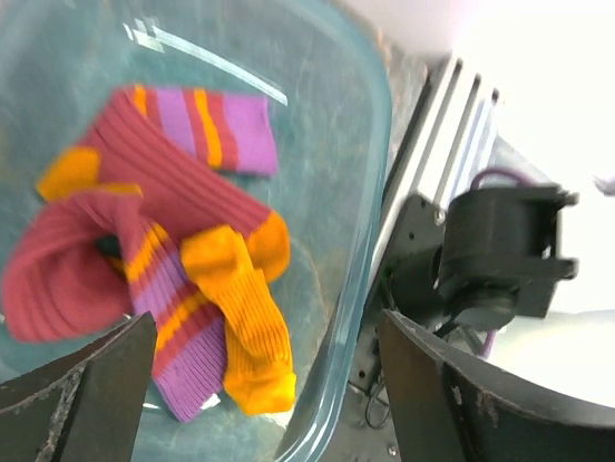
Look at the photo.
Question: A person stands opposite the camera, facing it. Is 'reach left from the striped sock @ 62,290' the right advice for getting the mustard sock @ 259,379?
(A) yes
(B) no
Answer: (A)

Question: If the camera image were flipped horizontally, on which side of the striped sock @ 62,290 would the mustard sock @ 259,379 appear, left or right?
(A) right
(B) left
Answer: (B)

